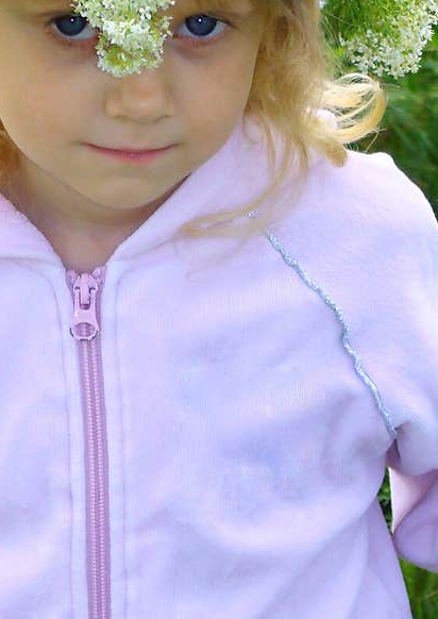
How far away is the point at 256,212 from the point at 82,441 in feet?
1.15

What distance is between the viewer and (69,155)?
201 cm

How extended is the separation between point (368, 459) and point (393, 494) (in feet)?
0.56

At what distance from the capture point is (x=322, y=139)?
2.23m

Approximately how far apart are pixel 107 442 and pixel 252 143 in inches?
16.3

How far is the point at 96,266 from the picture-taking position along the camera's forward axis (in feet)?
7.28

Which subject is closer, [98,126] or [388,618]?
[98,126]

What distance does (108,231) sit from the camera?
2.23m

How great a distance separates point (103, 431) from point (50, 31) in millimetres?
494

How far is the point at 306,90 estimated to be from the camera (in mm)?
2190

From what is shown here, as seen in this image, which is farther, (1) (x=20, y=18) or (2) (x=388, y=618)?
(2) (x=388, y=618)

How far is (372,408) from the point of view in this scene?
7.18 feet

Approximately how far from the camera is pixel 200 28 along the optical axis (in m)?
1.99

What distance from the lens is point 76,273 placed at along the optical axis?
2.19 m

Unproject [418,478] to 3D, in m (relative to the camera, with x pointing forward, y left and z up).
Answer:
(2.37, -0.26, -0.22)

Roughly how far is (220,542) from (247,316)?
0.27 m

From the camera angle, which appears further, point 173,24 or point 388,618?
point 388,618

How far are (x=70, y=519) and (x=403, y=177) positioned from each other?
0.60 metres

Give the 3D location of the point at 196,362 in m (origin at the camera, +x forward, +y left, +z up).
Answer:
(2.17, 0.03, -0.06)

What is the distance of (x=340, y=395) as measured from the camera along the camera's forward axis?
2179mm

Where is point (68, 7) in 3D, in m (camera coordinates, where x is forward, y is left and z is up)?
(1.94, 0.16, 0.33)
